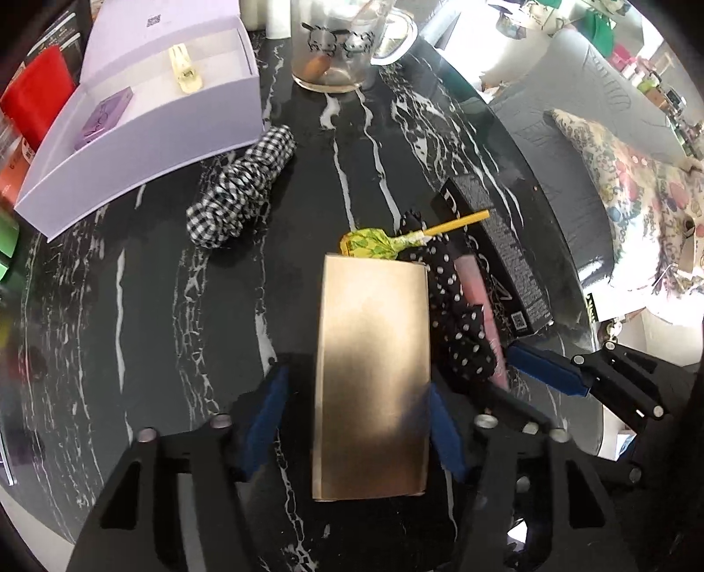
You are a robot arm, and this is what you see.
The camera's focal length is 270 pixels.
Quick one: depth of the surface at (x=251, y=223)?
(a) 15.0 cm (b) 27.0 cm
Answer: a
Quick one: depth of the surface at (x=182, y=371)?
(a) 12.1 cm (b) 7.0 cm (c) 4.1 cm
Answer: a
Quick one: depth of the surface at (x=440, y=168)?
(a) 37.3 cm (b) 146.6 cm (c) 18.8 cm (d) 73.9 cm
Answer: c
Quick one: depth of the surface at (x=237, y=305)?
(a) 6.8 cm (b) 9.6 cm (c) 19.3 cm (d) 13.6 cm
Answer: d
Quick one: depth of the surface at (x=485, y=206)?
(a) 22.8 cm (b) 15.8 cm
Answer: b
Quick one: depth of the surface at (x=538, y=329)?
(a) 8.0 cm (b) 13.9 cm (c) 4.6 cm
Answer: b
